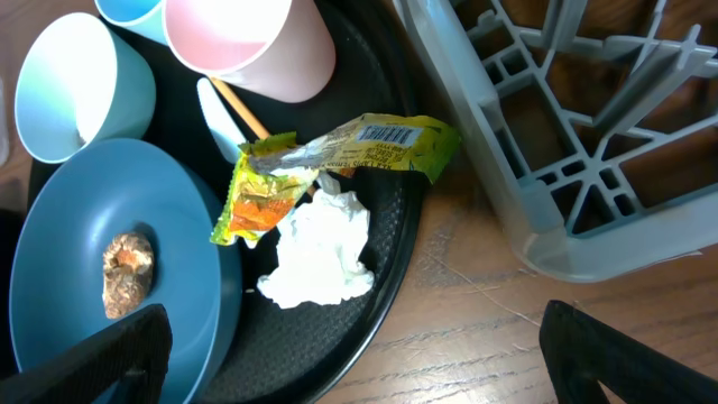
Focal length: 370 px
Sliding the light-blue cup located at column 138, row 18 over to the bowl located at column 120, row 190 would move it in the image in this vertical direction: down.
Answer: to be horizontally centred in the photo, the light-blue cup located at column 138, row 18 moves right.
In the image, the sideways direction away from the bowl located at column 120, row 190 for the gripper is right.
